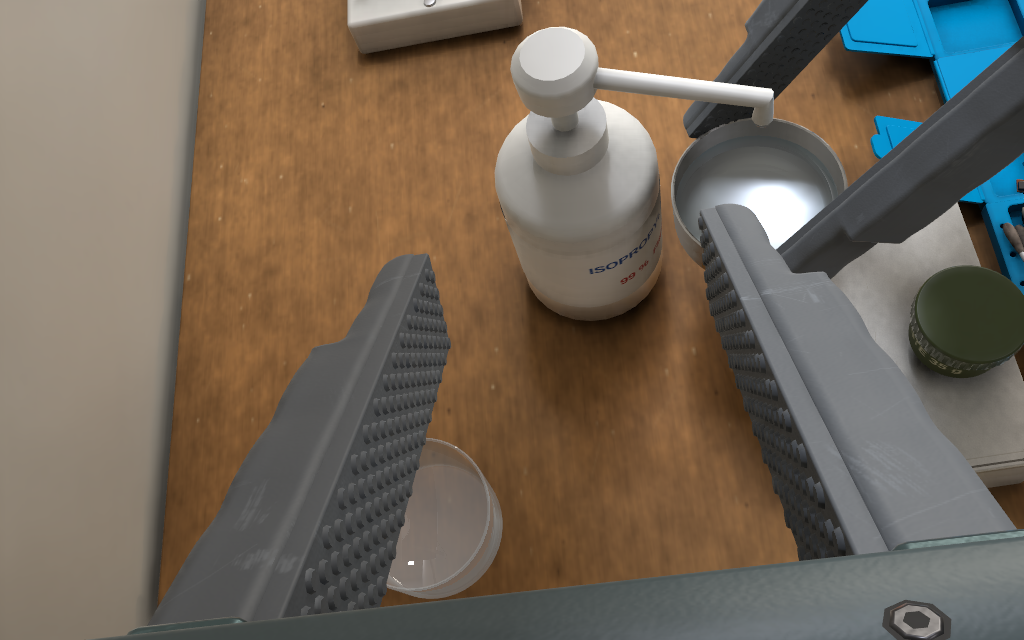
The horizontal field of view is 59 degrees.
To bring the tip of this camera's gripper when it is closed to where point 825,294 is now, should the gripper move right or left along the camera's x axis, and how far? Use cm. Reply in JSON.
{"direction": "right", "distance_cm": 3.7}

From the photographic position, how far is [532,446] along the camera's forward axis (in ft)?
1.331

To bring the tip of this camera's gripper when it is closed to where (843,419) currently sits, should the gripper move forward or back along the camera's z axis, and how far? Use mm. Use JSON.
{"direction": "back", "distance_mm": 95}

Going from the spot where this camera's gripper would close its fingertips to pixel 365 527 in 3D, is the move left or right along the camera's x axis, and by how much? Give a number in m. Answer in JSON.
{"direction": "left", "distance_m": 0.035}

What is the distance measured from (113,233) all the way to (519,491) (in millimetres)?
229

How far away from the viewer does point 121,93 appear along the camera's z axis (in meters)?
0.460

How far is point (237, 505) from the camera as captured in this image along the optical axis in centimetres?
12.2

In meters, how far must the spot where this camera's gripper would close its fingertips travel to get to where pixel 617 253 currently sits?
0.162

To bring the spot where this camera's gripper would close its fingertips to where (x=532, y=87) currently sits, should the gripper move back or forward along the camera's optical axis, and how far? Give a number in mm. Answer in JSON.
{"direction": "forward", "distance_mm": 92}

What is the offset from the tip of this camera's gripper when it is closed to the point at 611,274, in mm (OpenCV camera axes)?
(28, -10, 173)

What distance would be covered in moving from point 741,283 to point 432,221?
31.8 cm

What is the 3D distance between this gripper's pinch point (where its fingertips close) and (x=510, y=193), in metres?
0.154

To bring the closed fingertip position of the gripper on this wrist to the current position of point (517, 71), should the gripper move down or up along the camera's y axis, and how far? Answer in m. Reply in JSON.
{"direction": "up", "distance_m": 0.074}

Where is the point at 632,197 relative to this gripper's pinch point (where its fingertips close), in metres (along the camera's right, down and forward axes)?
(0.033, -0.038, 0.139)

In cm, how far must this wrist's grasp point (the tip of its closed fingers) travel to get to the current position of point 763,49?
16.0

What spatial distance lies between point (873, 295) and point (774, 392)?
267 millimetres

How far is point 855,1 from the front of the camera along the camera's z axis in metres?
0.307

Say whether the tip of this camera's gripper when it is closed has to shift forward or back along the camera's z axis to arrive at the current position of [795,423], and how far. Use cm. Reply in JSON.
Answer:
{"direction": "back", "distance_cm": 9.2}

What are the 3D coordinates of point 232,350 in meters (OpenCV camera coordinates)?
(-0.139, 0.015, 0.452)

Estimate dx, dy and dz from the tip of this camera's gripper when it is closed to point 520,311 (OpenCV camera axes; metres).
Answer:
(-0.009, 0.005, 0.226)
